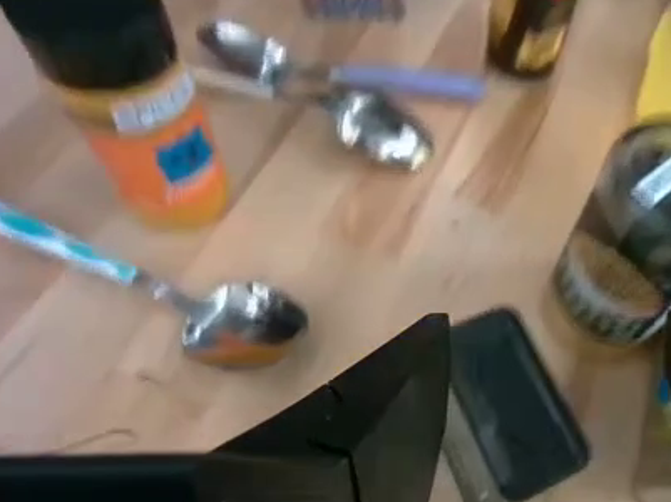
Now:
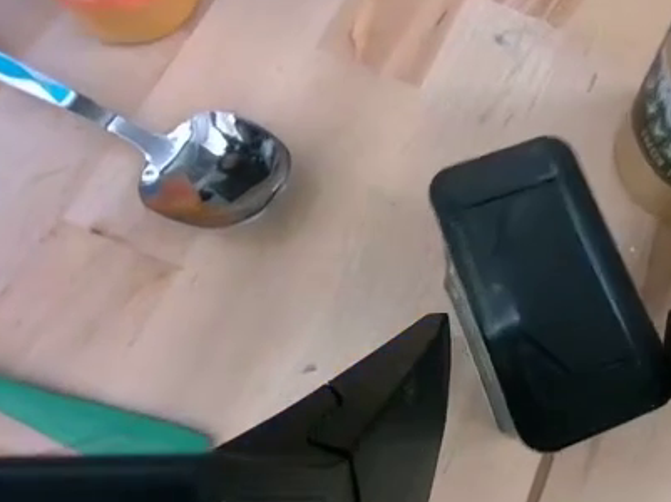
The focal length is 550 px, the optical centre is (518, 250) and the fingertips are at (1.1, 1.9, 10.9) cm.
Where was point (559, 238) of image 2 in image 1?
[518, 372]
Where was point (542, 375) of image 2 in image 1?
[515, 455]
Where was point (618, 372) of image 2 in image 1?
[558, 455]
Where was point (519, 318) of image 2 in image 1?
[499, 423]
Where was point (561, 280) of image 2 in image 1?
[520, 398]
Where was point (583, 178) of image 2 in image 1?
[524, 329]
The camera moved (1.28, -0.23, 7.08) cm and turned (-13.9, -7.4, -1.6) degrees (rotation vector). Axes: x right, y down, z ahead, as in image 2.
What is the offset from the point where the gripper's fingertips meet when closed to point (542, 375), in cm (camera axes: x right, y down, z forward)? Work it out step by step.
In image 1: (515, 455)
Lens distortion: small
Without the rotation = (515, 455) rotated by (13.9, 7.4, 1.6) degrees = (581, 315)
Shift in y = 315 - 375 = -60 px
Pixels from centre = 315 - 250 = 65 px
Depth = (focal length × move down - pixels from centre × move ahead) / shift = (550 × (-0.23) - 65 × 7.08) / (-60) = (-126.5 - 460.2) / (-60) = -586.7 / (-60) = 9.8 cm
Right of the camera = (x - centre x) × depth / focal length = (542 - 518) × 9.8 / 550 = 0.4 cm
Down from the camera = (y - centre y) × depth / focal length = (375 - 250) × 9.8 / 550 = 2.2 cm
From the fingertips = (right, down, depth) - fingertips = (0.4, 2.2, 9.8) - (1.1, 1.9, 10.9) = (-0.7, 0.3, -1.1) cm
Would the fingertips close on that exact spot? yes
